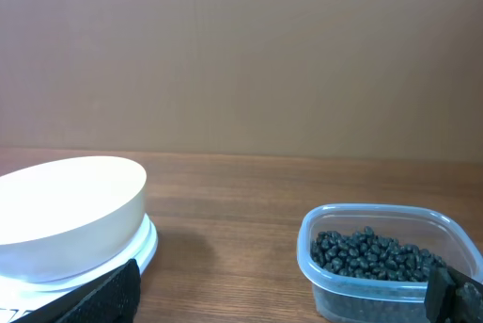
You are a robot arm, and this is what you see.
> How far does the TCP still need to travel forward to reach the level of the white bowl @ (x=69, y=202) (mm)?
241 mm more.
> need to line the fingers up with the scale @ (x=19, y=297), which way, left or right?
Left for the scale @ (x=19, y=297).
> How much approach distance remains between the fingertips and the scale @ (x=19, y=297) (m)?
Something like 0.133 m.
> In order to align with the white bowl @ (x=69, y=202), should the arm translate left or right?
Left, judging by the image.
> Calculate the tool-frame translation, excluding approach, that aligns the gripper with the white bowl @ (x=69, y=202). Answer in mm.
The gripper should go 266 mm left and 117 mm down.
